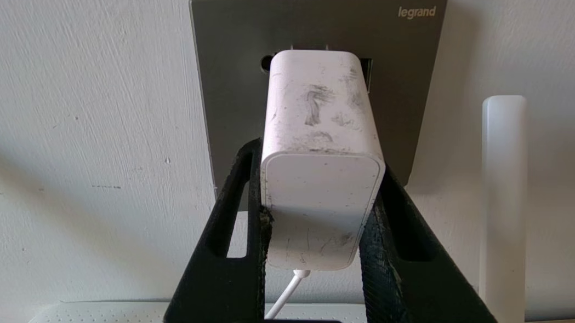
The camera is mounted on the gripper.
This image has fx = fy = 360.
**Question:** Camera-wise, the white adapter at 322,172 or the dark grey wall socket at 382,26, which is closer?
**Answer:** white adapter

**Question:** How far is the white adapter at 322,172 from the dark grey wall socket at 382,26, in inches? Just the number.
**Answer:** 2.5

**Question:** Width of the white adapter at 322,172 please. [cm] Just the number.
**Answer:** 3.0

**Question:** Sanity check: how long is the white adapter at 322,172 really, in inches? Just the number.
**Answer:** 2.8

